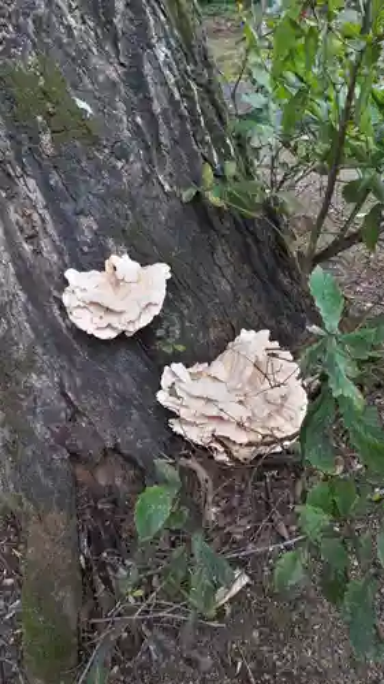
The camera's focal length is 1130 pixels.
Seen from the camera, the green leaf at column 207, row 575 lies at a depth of 1.77 metres.
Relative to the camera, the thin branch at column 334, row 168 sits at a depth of 2.22 metres.
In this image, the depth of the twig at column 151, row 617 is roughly 1.95 metres.
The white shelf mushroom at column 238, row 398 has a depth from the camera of 1.96 metres.
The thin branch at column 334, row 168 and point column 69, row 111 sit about 0.54 metres from each other.
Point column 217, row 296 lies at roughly 2.13 metres from the camera.
